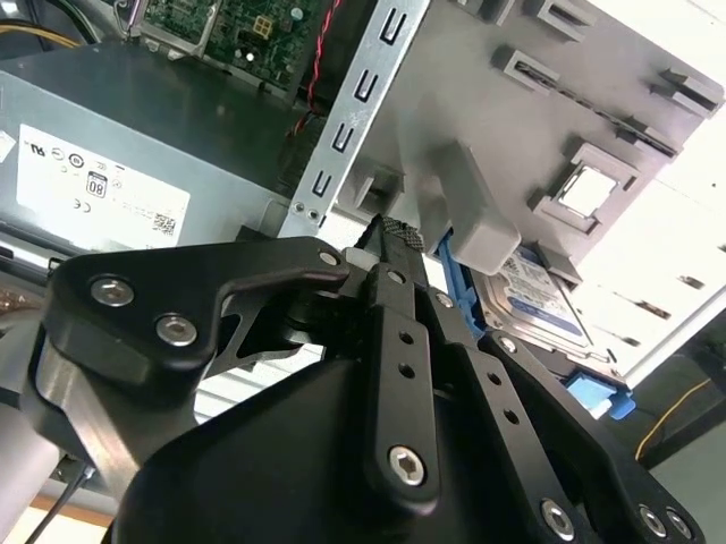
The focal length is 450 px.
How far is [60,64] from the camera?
0.703 ft

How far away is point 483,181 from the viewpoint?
11.00 inches

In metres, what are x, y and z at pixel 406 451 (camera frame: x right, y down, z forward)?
(0.007, 0.027, 0.066)

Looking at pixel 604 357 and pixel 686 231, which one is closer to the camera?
pixel 604 357

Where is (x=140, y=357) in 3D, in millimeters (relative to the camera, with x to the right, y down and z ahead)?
(-32, 13, 65)

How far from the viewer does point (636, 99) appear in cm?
32.1

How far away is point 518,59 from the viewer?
290 mm

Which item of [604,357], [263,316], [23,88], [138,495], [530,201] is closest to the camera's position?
[138,495]

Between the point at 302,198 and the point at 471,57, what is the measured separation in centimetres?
19.5

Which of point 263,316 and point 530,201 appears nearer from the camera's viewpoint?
point 263,316

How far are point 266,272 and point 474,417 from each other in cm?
5.1

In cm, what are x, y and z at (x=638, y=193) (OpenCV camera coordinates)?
(22.2, -6.2, 35.8)

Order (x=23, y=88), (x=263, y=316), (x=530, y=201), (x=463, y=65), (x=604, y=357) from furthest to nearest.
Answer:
(x=530, y=201), (x=463, y=65), (x=604, y=357), (x=23, y=88), (x=263, y=316)

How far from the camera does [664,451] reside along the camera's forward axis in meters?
1.77

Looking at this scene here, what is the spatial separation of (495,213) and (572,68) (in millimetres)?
157

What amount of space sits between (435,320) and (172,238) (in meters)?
0.16

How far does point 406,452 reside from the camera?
65 mm

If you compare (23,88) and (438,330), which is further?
(23,88)

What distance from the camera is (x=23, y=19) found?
0.942 ft

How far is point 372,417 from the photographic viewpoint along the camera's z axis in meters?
0.07

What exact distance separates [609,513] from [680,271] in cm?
41.0

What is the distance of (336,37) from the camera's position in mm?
171

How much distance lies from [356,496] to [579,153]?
1.106ft
